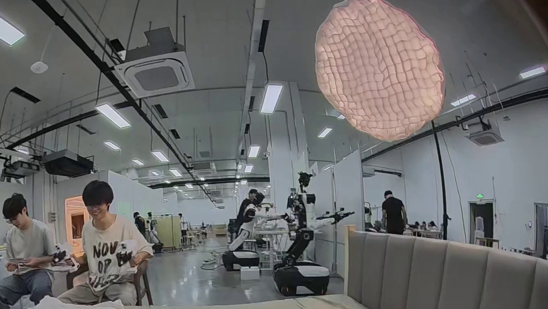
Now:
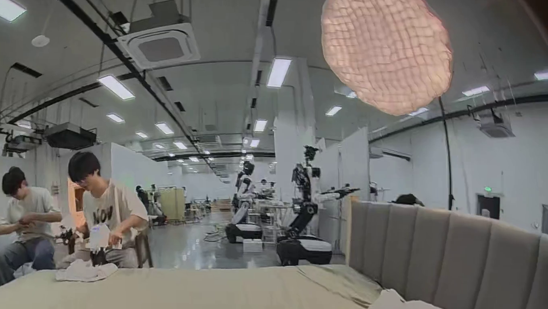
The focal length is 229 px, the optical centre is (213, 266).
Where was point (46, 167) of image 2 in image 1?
[43, 193]
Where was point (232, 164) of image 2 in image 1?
[227, 190]
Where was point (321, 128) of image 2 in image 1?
[313, 150]
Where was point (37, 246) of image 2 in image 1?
[35, 278]
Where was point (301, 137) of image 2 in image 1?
[294, 162]
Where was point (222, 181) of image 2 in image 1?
[217, 207]
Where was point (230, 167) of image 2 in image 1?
[224, 193]
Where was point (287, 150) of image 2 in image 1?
[281, 176]
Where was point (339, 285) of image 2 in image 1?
out of view
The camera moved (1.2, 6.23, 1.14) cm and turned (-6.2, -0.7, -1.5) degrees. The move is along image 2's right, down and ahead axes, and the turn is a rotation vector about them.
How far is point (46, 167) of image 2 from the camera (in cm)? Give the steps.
Match in image 1: (43, 193)
Lens distortion: too large to triangulate
Estimated depth ≈ 591.5 cm
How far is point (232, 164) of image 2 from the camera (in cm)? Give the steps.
Match in image 1: (227, 190)
Lens distortion: too large to triangulate
Estimated depth ≈ 712.5 cm
